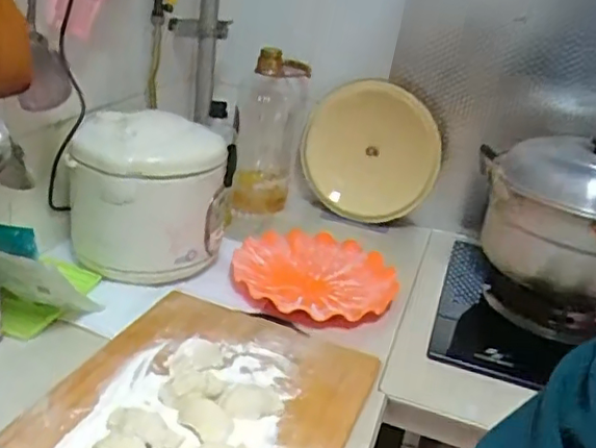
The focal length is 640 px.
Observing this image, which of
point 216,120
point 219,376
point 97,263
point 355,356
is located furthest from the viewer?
point 216,120

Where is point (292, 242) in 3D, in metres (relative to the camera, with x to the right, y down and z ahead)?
(-0.009, 0.031, 1.092)

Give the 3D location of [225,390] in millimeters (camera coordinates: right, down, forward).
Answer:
(-83, 189, 724)

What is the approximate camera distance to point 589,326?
3.204 feet

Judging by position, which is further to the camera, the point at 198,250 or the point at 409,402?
the point at 198,250

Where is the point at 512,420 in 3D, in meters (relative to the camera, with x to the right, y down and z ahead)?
(0.118, 0.108, 0.359)

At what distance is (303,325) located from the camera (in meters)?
0.886

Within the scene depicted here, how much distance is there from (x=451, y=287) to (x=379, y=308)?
380 millimetres

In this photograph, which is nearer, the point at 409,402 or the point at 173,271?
the point at 409,402

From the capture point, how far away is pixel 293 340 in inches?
33.34

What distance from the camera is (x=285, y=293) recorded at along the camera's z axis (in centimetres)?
97.0

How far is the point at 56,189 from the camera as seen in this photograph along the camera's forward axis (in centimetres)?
100.7

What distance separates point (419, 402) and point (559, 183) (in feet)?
1.107

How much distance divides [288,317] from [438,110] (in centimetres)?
61.6

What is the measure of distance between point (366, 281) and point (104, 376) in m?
0.465

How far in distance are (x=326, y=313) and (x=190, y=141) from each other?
334mm

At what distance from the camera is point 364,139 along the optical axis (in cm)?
123.5

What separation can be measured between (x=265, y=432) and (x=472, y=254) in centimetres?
72.1

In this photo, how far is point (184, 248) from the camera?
94.8 cm

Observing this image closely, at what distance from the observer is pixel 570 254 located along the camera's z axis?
0.862m

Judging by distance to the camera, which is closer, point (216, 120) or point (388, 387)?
point (388, 387)

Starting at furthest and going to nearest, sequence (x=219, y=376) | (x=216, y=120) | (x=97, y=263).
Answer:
(x=216, y=120) → (x=97, y=263) → (x=219, y=376)

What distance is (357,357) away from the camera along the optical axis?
0.827m
